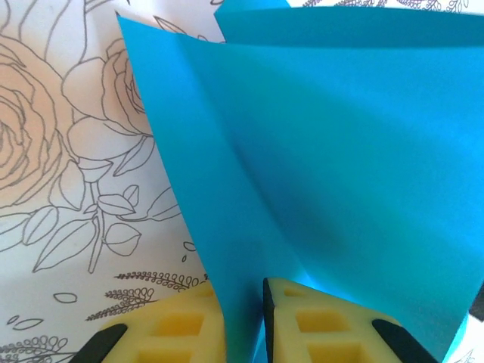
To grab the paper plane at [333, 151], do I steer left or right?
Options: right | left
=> right
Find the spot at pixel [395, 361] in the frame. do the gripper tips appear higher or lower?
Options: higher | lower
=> higher
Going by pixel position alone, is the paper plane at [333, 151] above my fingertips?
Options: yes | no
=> yes
